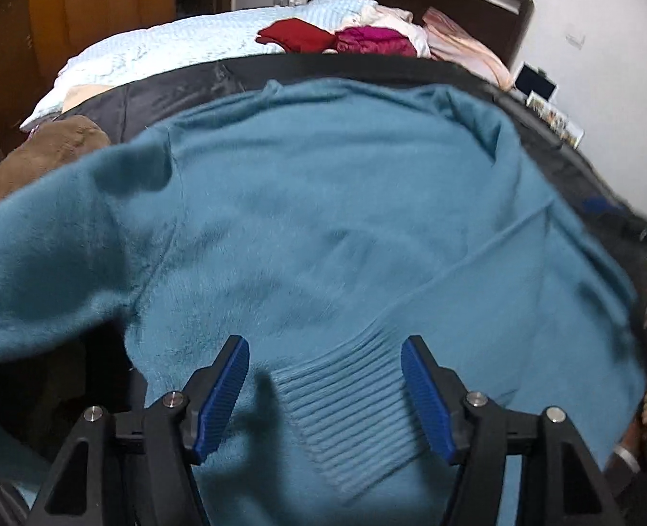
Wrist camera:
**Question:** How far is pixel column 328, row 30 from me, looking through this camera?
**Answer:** 105.7 cm.

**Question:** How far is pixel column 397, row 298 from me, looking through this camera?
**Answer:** 17.3 cm.

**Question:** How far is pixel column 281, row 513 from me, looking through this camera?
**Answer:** 10.1 cm.

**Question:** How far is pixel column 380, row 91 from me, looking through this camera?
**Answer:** 33.1 cm.

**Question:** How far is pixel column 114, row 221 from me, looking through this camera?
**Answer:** 13.9 cm.

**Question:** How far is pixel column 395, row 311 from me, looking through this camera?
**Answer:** 16.4 cm.

